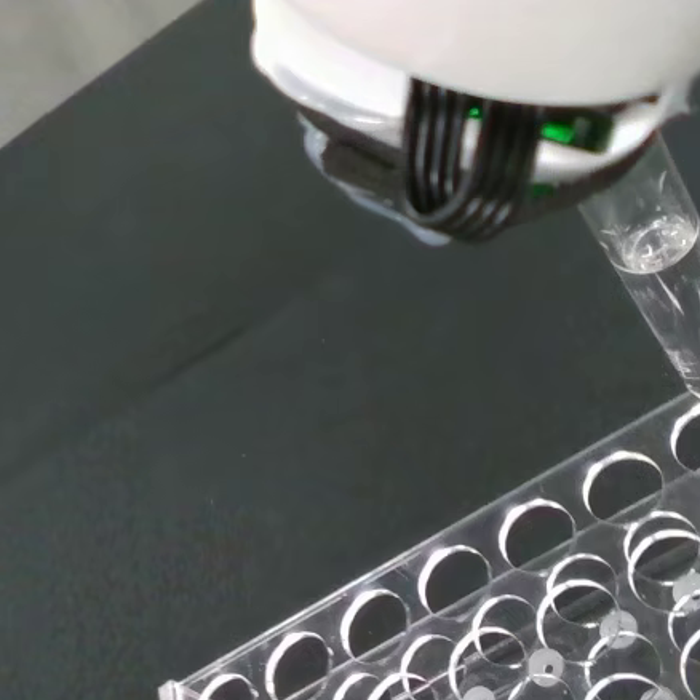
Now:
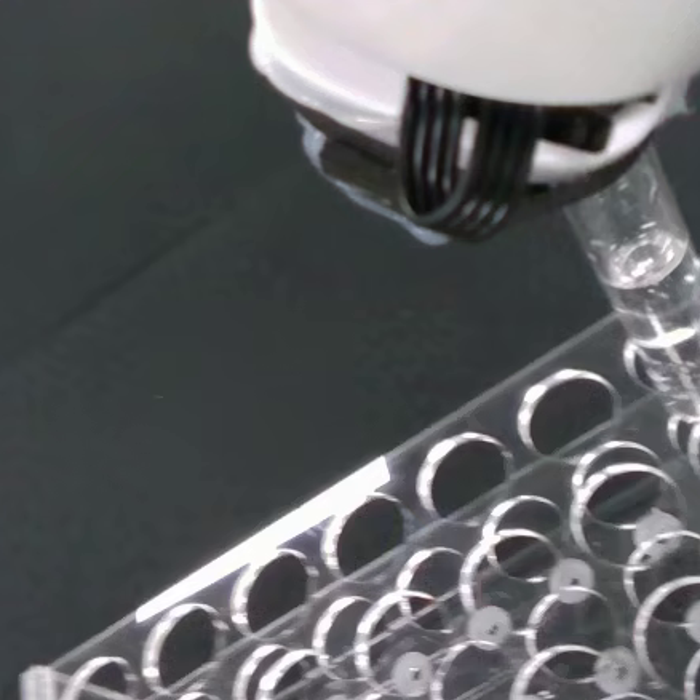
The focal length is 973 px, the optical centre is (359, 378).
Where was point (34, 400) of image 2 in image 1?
[128, 452]
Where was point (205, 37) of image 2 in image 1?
[284, 133]
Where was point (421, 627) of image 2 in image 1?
[491, 662]
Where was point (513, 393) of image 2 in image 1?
[577, 468]
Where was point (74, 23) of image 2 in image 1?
[161, 111]
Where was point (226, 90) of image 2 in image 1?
[304, 181]
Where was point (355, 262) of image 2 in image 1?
[423, 342]
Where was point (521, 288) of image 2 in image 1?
[573, 372]
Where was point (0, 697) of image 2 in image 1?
out of view
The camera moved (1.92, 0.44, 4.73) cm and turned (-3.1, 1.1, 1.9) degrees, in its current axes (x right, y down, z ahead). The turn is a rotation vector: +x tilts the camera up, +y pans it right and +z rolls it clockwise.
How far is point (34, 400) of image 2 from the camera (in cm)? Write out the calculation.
Match in image 1: (128, 452)
Lens distortion: small
Corrected for the turn = (128, 452) rotated by (3.1, -1.1, -1.9) degrees = (111, 407)
Shift in x = 111 - 34 = 77 px
Pixels from centre = 111 - 359 = -248 px
Depth = (focal length * move right - pixels from centre * move ahead) / shift = (973 * 1.92 - (-248) * 4.73) / 77 = (1868.16 - (-1173.04)) / 77 = 3041.2 / 77 = 39.5 cm
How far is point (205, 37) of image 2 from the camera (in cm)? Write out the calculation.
Match in image 1: (284, 133)
Lens distortion: small
Corrected for the turn = (284, 133) rotated by (3.1, -1.1, -1.9) degrees = (255, 79)
Shift in x = 255 - 205 = 50 px
Pixels from centre = 255 - 359 = -104 px
Depth = (focal length * move right - pixels from centre * move ahead) / shift = (973 * 1.92 - (-104) * 4.73) / 50 = (1868.16 - (-491.92)) / 50 = 2360.08 / 50 = 47.2 cm
